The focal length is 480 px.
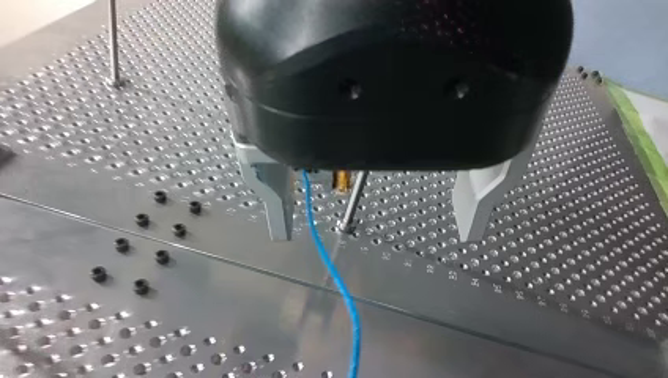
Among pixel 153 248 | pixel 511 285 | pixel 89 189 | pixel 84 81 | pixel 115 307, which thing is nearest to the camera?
pixel 115 307

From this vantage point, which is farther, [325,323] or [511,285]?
[511,285]

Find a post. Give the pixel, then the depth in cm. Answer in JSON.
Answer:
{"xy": [353, 207], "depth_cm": 41.7}

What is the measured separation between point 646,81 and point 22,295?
1.062 metres

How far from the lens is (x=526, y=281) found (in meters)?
0.430

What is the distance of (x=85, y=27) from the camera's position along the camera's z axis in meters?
0.604

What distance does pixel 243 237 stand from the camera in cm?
39.2

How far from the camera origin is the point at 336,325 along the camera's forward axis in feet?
1.135

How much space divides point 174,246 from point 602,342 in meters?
0.353

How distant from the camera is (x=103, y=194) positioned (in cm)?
39.3

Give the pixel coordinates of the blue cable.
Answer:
(334, 276)

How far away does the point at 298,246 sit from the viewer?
397mm

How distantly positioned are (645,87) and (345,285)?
872mm

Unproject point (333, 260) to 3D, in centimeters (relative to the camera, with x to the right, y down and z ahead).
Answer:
(-0.4, 5.0, 39.5)

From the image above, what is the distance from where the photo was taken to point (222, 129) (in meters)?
0.504

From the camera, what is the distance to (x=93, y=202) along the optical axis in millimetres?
384

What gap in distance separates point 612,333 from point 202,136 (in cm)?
41.6

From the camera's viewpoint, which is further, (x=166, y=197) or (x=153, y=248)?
(x=166, y=197)

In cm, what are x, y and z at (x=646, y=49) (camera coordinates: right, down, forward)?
(58.6, -28.5, 91.0)
